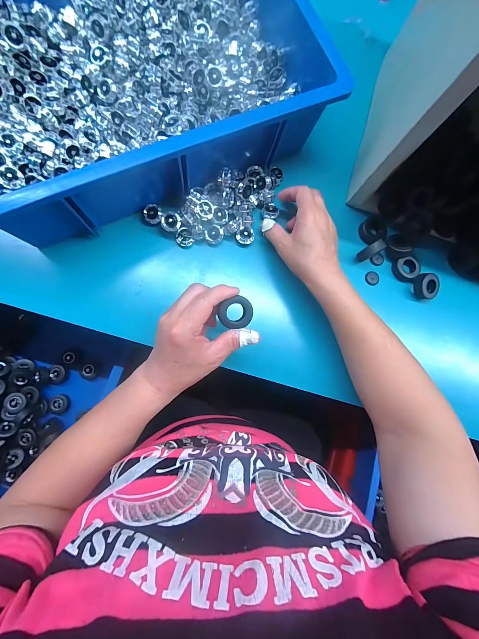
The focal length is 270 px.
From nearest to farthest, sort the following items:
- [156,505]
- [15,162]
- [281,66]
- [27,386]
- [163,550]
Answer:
[163,550] < [156,505] < [15,162] < [281,66] < [27,386]

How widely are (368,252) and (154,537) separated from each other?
391 mm

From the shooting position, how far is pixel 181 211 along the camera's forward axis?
36.2 cm

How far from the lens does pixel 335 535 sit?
21.4 centimetres

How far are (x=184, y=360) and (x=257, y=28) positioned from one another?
48.3 centimetres

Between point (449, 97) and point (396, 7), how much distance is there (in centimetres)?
47.9

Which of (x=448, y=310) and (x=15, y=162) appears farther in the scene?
(x=448, y=310)

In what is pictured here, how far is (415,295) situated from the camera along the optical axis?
404mm

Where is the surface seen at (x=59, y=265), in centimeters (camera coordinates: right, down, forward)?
(-25.3, -7.6, 38.1)

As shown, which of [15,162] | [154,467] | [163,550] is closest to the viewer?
[163,550]

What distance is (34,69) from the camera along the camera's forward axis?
346mm

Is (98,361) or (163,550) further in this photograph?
(98,361)

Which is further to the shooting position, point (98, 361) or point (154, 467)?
point (98, 361)

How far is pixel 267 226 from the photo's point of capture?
362 millimetres

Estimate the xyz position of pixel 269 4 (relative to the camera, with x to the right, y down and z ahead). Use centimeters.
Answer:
(4.2, -43.5, 37.4)

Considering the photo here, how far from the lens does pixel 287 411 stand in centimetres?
53.3

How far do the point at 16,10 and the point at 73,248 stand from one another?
0.29 meters

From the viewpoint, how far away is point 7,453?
51.3cm

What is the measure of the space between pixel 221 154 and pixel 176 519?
0.39m

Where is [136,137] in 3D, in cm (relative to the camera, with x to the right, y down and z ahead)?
(-12.6, -22.3, 33.2)

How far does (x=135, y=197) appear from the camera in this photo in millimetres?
357

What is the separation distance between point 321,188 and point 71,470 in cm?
50.7

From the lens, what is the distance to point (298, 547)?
0.20m
